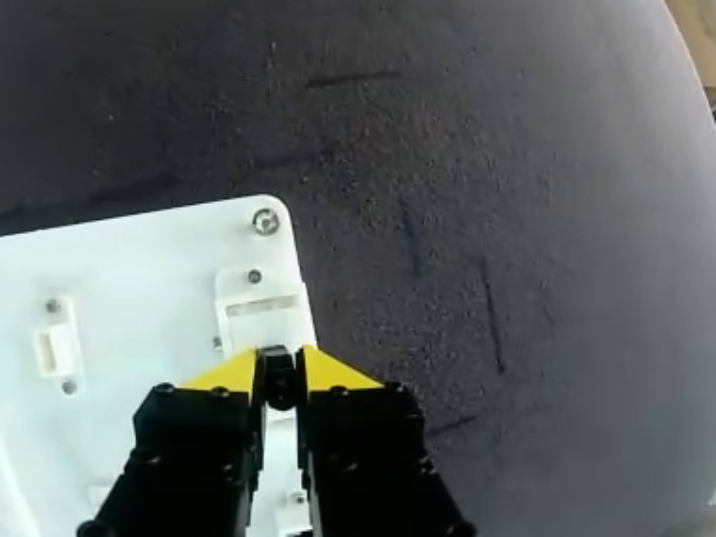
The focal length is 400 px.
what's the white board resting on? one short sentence It's resting on a dark surface with black marks on it.
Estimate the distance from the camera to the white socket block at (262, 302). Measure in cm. approximately 12.2 centimeters
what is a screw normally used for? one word Fastening
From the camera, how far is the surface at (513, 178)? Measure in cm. approximately 18.0 centimeters
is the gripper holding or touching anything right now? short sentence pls The fingertips are closed around or right over a white part on the board, but actual contact isn't clear.
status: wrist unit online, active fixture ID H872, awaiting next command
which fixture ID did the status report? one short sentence The active fixture ID is H872.
